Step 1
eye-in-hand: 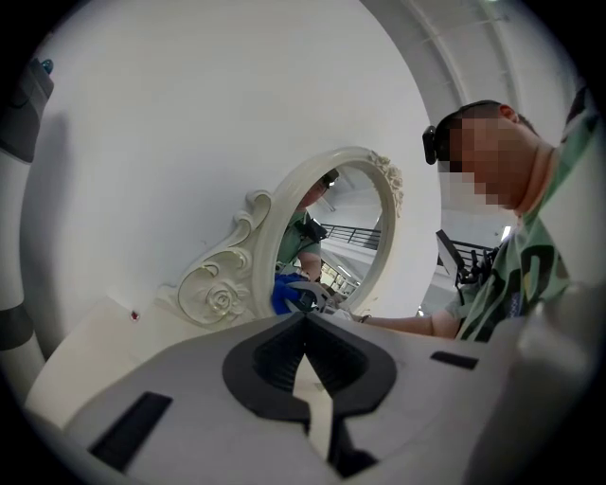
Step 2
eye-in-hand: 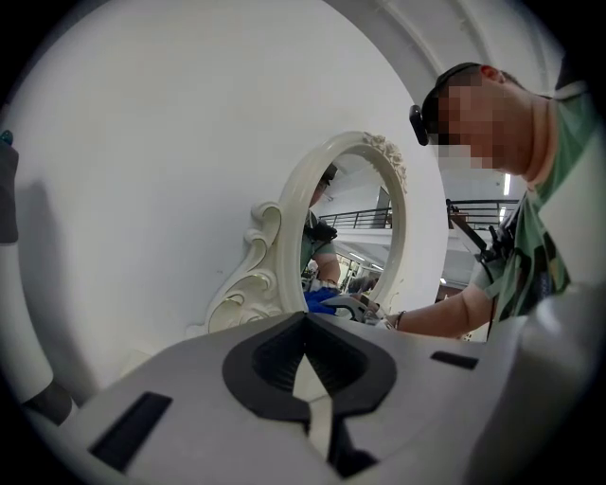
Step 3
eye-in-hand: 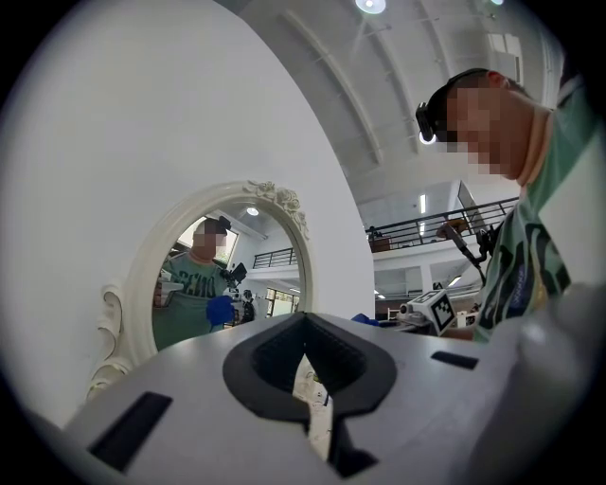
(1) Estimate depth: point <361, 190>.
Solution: 487.5 cm.
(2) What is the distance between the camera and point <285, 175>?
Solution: 58.4 cm.
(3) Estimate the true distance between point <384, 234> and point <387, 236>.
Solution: 13.4 cm.
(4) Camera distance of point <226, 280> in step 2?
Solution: 25.3 cm.
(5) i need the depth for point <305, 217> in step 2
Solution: 28.2 cm.
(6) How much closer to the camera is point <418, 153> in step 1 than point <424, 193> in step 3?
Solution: 337.2 cm.
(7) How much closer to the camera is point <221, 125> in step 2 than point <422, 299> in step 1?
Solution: 119.2 cm.
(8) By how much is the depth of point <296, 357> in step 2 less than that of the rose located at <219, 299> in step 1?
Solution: 16.1 cm.
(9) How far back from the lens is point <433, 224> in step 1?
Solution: 105.4 cm.
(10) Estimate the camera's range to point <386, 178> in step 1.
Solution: 46.1 cm.
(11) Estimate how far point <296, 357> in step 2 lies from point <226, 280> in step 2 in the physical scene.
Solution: 21.7 cm.
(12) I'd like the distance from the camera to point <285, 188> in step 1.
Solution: 29.8 cm.
